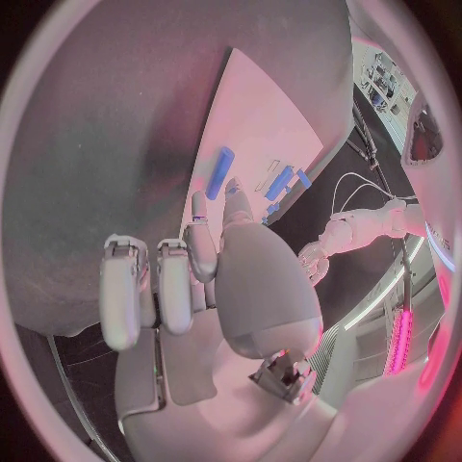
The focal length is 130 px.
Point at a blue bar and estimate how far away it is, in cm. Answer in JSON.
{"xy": [218, 173], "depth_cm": 12.1}
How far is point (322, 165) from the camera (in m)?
0.503
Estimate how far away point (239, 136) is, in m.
0.116
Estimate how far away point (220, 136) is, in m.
0.104
